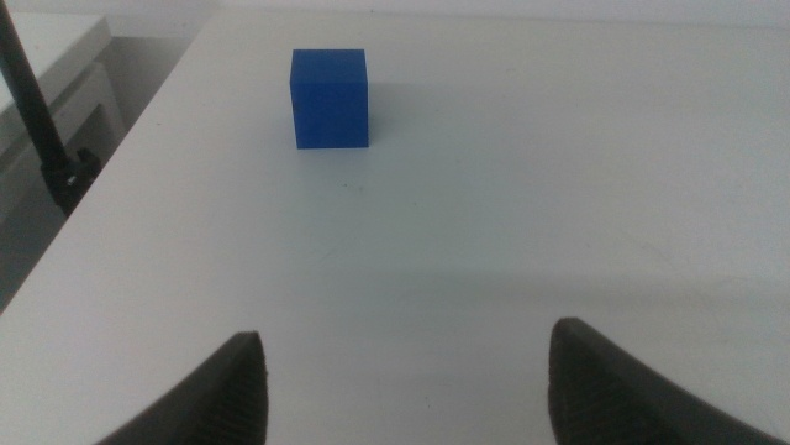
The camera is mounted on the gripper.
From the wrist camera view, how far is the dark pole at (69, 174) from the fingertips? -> 440 millimeters.
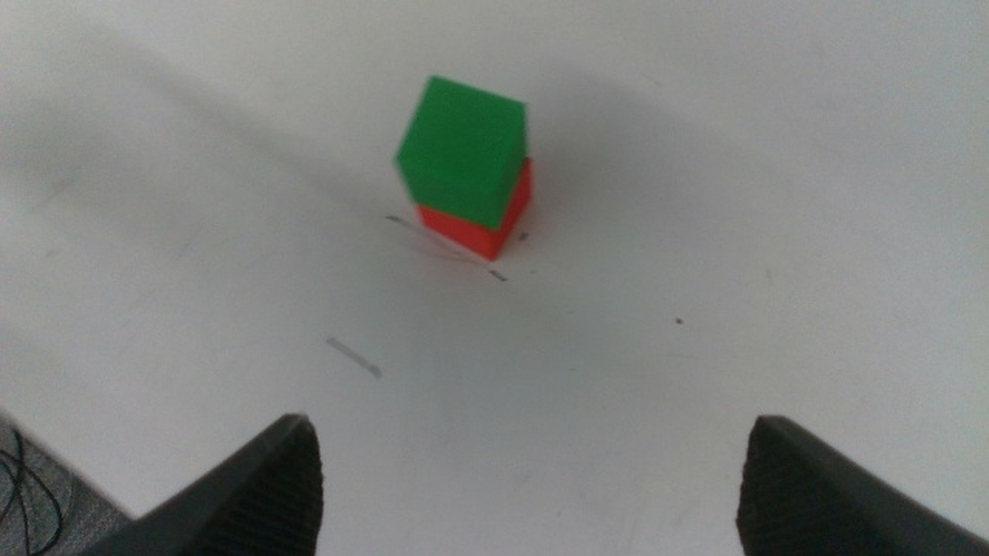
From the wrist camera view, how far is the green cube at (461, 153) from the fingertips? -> 234 millimeters.
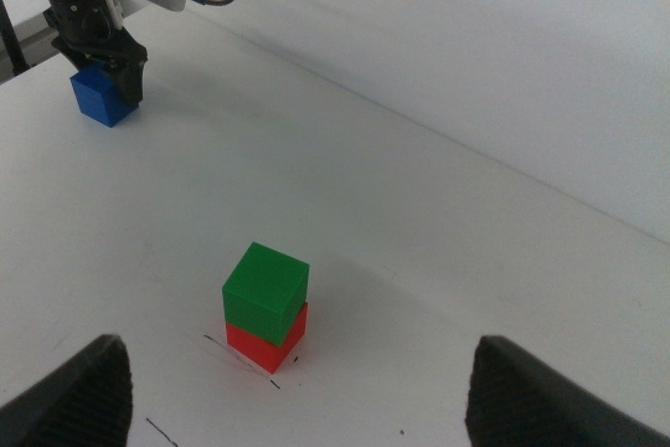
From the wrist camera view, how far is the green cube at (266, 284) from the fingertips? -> 297 millimeters.
